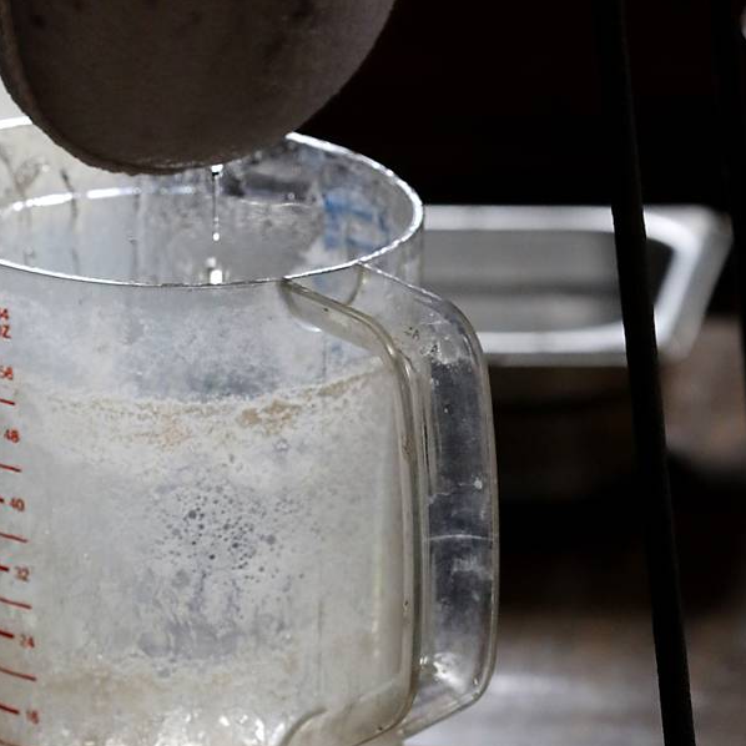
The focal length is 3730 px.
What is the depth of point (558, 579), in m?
1.290
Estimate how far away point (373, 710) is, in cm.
96.4
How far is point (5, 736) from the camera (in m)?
0.988
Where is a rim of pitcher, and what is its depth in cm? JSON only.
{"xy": [134, 286], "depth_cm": 92.7}
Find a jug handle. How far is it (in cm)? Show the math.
Position in the image: (429, 513)
Edges: (416, 730), (424, 292)
Apparent size = √((424 - 416)² + (730 - 292)²) = 438 px
Physical size ≈ 11.1 cm
Distance = focal length · physical size / apparent size = 3730 · 11.1 / 438 = 94.5 cm
